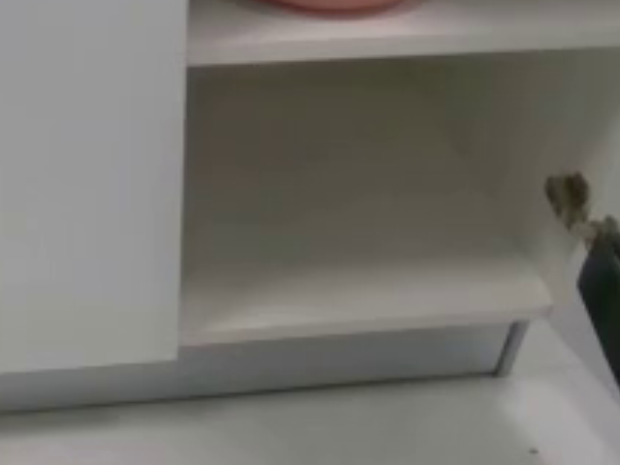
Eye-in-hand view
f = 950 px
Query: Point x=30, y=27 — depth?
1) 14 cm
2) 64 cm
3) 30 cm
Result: 2)
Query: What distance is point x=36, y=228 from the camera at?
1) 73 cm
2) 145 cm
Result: 1)
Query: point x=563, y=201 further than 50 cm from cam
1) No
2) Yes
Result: 2)
